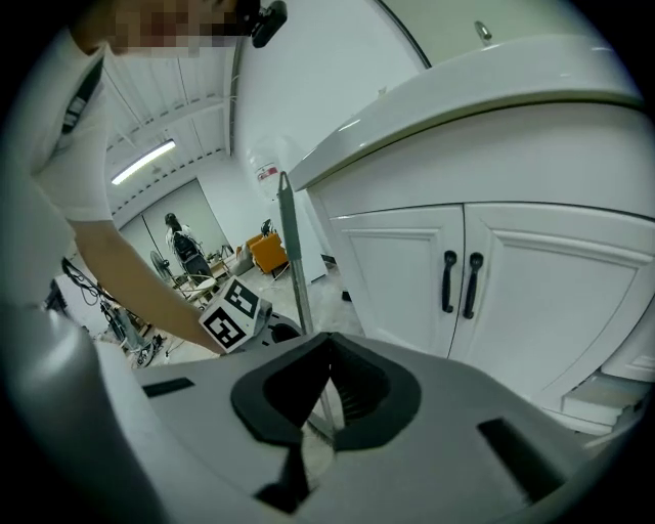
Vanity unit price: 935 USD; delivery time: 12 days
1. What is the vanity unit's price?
935 USD
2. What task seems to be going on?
Gripping a long-handled tool, perhaps for cleaning
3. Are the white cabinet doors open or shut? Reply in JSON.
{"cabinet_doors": "shut"}
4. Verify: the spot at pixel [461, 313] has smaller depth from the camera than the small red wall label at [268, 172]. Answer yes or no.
yes
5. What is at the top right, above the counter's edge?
It looks like a sink basin area with a small metal fitting, perhaps a faucet.
